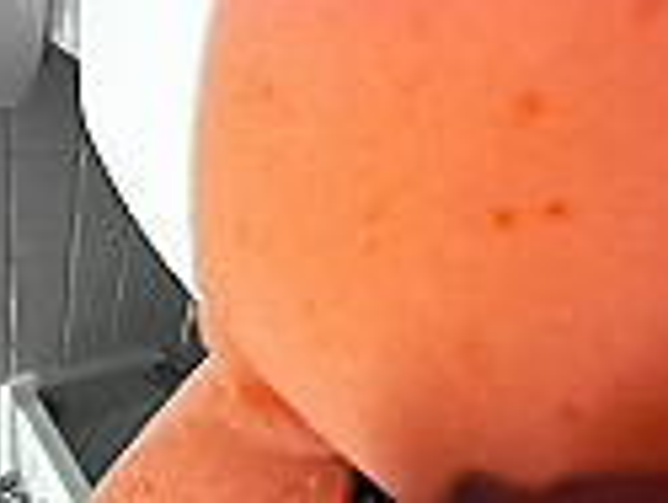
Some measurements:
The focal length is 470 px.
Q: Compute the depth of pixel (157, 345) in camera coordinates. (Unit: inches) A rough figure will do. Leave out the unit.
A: 37
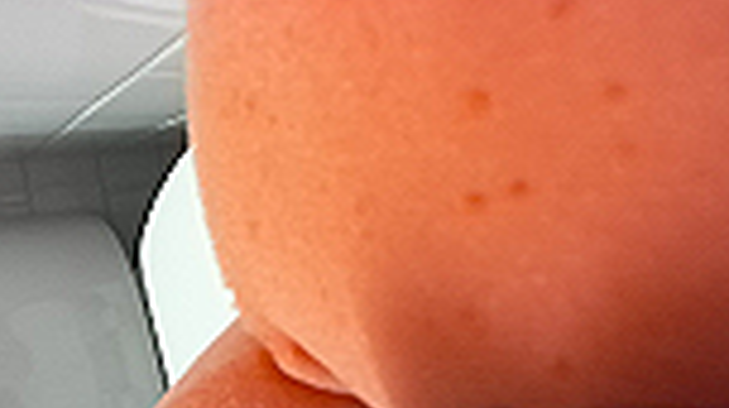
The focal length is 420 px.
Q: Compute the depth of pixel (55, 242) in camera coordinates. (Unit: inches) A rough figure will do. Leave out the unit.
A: 17
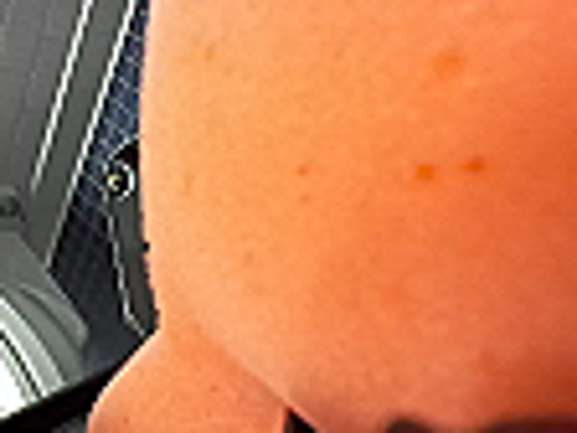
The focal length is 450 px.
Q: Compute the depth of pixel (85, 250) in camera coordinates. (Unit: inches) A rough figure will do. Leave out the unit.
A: 48
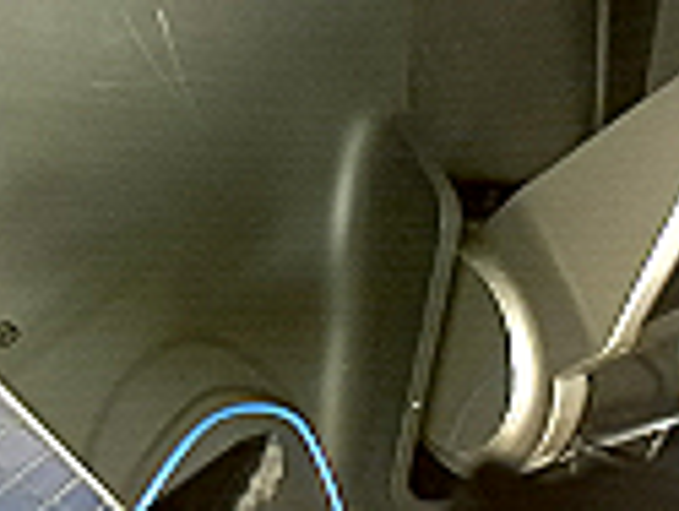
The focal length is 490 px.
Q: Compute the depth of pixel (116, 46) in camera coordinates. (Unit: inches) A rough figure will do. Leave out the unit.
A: 7
